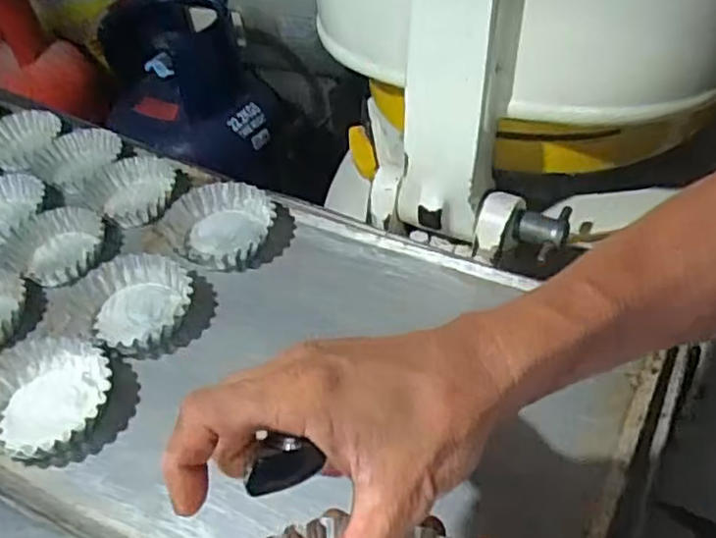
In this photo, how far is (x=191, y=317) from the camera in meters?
0.595

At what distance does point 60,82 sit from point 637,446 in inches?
49.39

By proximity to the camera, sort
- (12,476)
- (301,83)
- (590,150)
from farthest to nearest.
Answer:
(301,83)
(590,150)
(12,476)

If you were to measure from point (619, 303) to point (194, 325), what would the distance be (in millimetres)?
379

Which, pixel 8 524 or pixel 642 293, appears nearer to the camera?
pixel 642 293

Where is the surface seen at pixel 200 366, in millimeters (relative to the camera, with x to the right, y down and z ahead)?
(-125, 78, 563)

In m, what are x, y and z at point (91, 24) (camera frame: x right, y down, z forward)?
(-0.581, -0.534, 1.547)

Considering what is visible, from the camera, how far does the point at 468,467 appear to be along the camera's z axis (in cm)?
28.2

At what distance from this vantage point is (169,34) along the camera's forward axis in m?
1.203

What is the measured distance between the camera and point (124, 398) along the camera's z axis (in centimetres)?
54.3

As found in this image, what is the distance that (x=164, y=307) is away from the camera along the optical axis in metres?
0.608

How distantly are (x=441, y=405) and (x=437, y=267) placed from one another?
0.335 meters

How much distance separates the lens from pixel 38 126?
91.0cm

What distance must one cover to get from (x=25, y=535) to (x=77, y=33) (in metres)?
1.312

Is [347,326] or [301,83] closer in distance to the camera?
[347,326]

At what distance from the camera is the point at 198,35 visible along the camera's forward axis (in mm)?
1235

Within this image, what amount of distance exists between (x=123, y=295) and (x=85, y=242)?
0.165 m

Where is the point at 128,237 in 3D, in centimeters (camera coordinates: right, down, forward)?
(-24.5, -3.4, 75.9)

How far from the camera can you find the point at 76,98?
1368 millimetres

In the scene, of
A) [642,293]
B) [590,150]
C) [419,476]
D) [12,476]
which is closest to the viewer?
[419,476]

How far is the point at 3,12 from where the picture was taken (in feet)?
4.172

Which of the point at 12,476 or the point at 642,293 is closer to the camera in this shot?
the point at 642,293

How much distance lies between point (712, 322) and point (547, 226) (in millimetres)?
332
